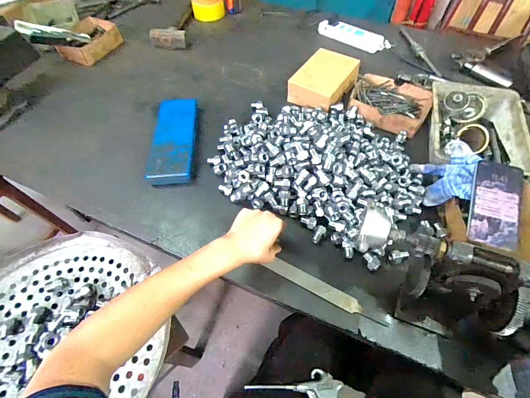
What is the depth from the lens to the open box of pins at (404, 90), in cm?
66.2
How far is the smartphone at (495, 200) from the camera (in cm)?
47.3
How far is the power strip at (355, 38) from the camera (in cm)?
85.6
